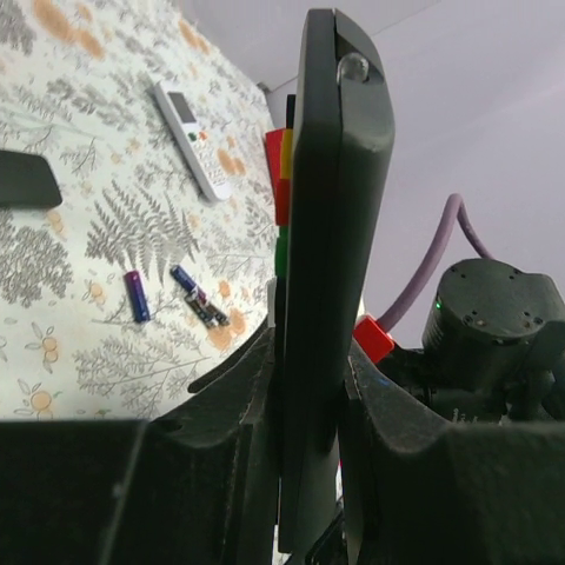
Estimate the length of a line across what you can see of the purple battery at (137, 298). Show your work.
Real size: about 4.1 cm
Opposite edges: (130, 272), (143, 321)
Apparent size = sqrt((143 - 130)^2 + (321 - 272)^2) = 51 px
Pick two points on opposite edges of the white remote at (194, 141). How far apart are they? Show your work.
Real size: about 14.3 cm
Opposite edges: (164, 81), (224, 199)
Apparent size = sqrt((224 - 164)^2 + (199 - 81)^2) = 132 px
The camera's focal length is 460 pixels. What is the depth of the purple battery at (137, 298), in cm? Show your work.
Distance = focal length * real size / apparent size = 460 * 4.1 / 51 = 37.0 cm
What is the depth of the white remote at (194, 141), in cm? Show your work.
Distance = focal length * real size / apparent size = 460 * 14.3 / 132 = 49.8 cm
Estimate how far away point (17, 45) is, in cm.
34.9
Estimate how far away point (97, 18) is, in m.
0.461
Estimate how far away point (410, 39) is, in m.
0.850
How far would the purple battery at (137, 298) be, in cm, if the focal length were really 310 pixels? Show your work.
Distance = focal length * real size / apparent size = 310 * 4.1 / 51 = 24.9 cm
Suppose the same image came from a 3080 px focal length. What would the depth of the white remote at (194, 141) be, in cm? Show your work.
Distance = focal length * real size / apparent size = 3080 * 14.3 / 132 = 333.7 cm
